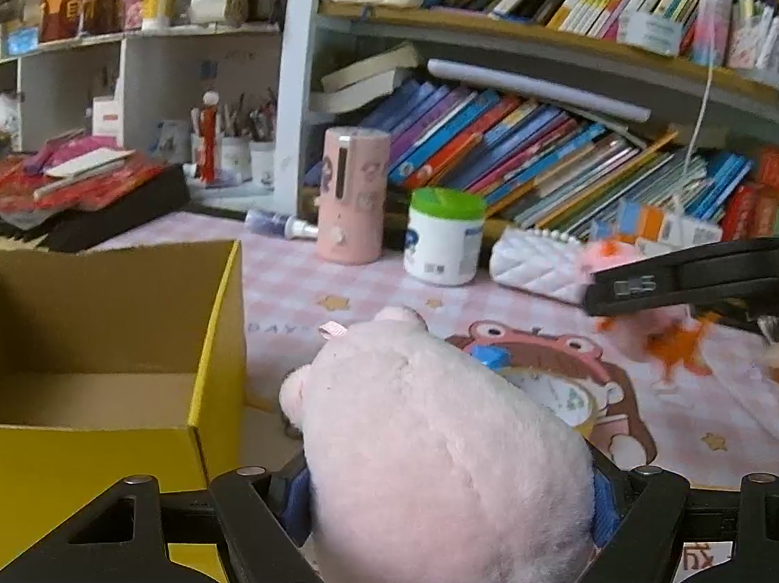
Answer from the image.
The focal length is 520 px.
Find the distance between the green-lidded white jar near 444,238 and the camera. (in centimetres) Its depth is about 58.5cm.
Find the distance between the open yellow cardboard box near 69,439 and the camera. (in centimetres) Its depth is about 16.2cm.
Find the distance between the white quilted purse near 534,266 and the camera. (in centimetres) Its depth is about 60.2cm.
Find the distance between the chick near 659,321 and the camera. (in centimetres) Its depth is about 19.1cm.
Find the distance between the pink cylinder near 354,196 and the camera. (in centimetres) Its depth is about 59.7cm.
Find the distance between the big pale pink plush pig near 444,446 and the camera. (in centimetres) Its depth is about 10.4cm.
